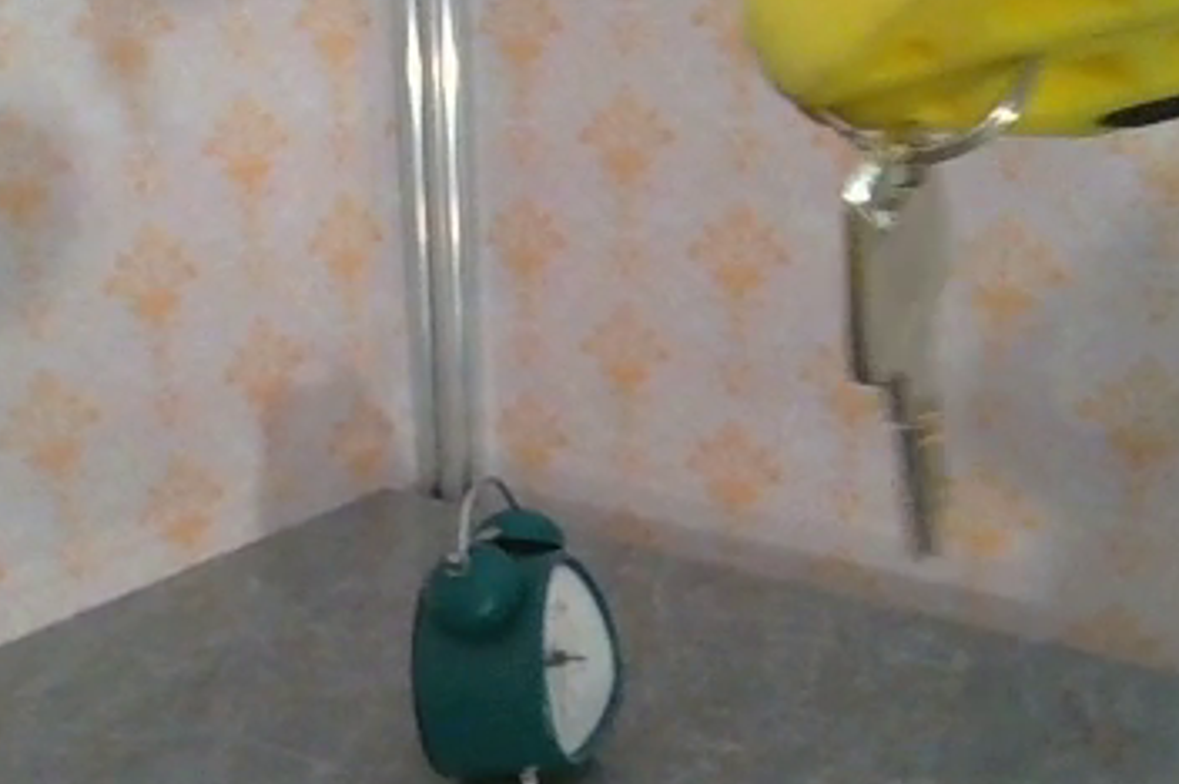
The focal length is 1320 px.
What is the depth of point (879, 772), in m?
0.51
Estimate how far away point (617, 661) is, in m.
0.54
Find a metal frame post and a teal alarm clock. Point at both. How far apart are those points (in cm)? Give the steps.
Metal frame post: at (433, 75), depth ~ 79.0 cm
Teal alarm clock: at (514, 661), depth ~ 46.7 cm
Gap across the image ~ 30.9 cm
Depth gap = 79.0 - 46.7 = 32.3 cm
Total distance = sqrt(gap across the image**2 + depth gap**2) = sqrt(30.9**2 + 32.3**2) = 44.7 cm
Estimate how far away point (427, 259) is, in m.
0.83
